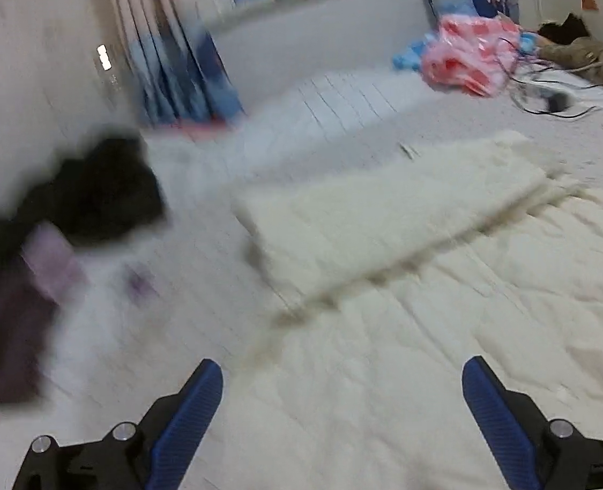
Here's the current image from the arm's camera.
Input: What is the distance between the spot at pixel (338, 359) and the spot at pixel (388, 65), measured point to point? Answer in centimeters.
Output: That's roughly 120 cm.
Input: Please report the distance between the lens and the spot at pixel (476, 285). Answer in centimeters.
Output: Approximately 31 cm.
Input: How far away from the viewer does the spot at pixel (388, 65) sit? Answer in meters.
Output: Estimated at 1.12 m.
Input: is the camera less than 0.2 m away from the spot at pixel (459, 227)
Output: no
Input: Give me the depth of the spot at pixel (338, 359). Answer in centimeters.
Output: I'd say 30 cm.
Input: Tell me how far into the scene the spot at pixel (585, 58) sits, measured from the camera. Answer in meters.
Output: I'd say 0.59 m.
